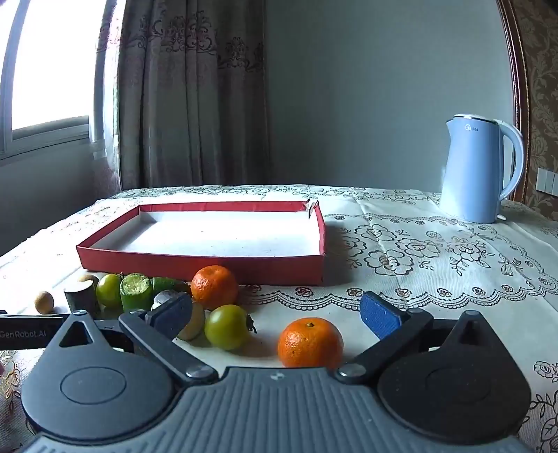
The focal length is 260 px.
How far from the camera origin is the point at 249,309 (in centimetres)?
23.2

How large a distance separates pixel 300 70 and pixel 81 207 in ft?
3.944

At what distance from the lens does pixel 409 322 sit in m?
0.079

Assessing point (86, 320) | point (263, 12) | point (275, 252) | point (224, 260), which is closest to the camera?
point (86, 320)

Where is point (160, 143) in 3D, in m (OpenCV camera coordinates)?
(-0.403, -0.309, 0.817)

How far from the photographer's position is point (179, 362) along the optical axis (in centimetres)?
6.0

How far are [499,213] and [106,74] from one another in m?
1.255

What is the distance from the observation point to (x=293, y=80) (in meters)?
1.206

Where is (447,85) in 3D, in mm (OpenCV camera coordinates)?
(798, -681, 877)

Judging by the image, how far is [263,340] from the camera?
0.638 ft

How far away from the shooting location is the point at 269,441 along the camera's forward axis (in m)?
0.036

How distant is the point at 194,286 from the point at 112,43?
3.087 feet

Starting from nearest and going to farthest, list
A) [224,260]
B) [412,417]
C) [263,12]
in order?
[412,417] → [224,260] → [263,12]

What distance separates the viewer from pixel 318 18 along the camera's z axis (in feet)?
3.400

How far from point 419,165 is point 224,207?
100.1 centimetres

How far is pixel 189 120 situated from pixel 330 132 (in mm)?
675

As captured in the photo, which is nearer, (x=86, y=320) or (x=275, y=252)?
(x=86, y=320)

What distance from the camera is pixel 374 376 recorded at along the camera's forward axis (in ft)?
0.181

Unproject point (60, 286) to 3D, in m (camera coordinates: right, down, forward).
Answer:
(-0.274, 0.070, 0.243)

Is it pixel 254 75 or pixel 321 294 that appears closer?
pixel 321 294

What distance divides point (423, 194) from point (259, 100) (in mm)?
1034

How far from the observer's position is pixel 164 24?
2.163ft
